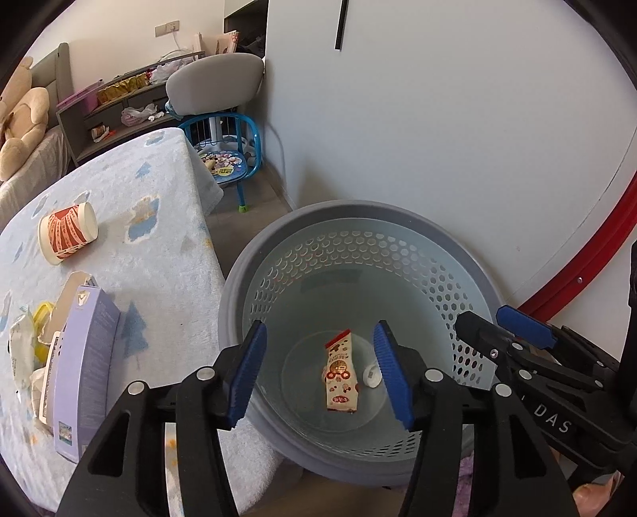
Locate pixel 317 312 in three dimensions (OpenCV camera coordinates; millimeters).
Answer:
(-4, 61, 362)

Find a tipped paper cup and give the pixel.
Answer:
[67, 233]

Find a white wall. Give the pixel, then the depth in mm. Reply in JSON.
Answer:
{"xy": [438, 119], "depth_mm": 262}

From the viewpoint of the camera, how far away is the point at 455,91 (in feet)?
0.702

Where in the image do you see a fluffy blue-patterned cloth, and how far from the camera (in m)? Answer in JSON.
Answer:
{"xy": [159, 254], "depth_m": 0.216}

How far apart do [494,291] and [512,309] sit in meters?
0.060

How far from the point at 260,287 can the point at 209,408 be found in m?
0.158

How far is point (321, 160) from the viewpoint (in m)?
0.587

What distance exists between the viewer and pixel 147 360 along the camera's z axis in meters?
0.155

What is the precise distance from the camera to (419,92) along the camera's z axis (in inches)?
10.34

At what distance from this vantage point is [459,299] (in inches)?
9.82

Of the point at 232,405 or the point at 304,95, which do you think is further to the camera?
the point at 304,95

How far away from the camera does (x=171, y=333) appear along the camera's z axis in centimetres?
17.3

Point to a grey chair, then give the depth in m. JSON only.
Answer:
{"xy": [215, 82], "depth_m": 0.579}

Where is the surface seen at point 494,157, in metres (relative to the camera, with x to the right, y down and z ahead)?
(0.209, -0.137, 0.214)

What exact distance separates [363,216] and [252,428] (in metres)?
0.229

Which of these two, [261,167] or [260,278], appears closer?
[260,278]

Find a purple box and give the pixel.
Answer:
[86, 370]

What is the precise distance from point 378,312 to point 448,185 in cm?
21.7

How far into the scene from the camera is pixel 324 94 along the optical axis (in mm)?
455

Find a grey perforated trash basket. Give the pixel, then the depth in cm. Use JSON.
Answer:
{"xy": [397, 215], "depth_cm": 25.7}

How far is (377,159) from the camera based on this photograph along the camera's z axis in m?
0.409
